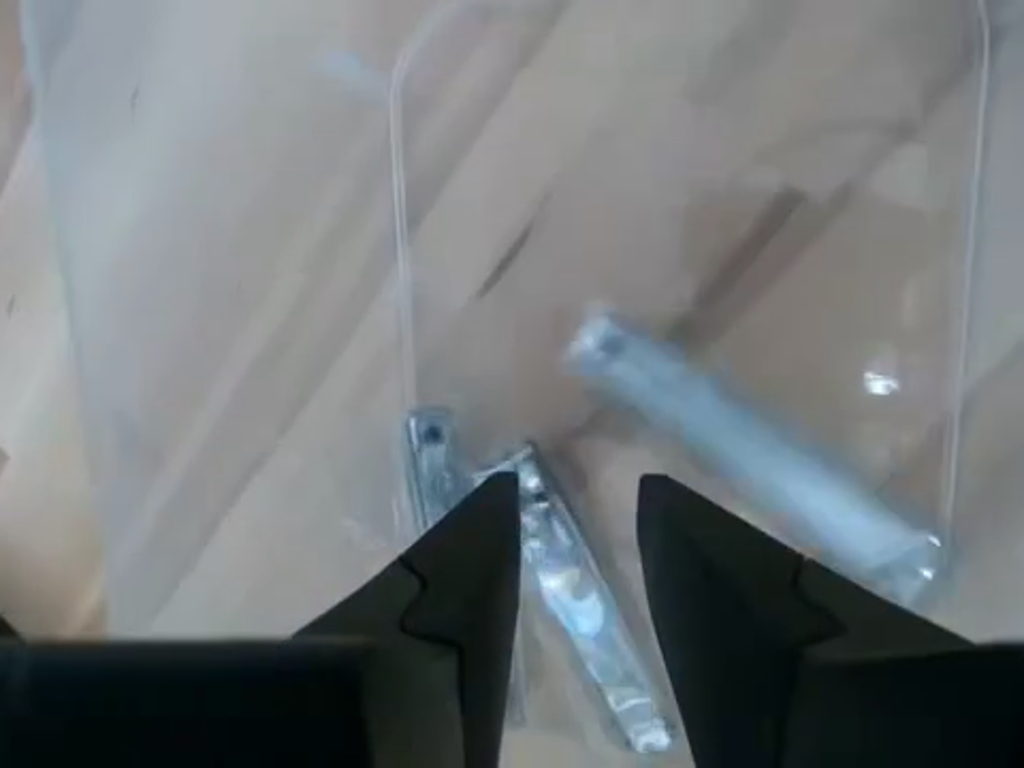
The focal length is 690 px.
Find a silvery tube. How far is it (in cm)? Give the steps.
Pixel: (749, 461)
Endpoints: (581, 324), (930, 584)
Size in pixels = √((930 - 581)² + (584 - 324)²) = 435 px
True size ≈ 9.0 cm
Distance from the camera = focal length × true size / size in pixels = 690 × 9.0 / 435 = 14.3 cm
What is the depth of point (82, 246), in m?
0.189
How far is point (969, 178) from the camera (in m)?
0.127
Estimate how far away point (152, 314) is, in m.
0.186
